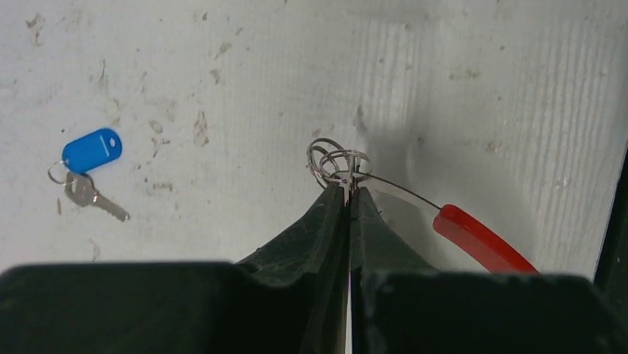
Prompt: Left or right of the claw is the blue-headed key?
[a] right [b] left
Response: b

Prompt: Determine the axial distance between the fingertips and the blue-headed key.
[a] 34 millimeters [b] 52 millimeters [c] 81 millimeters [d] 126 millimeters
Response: c

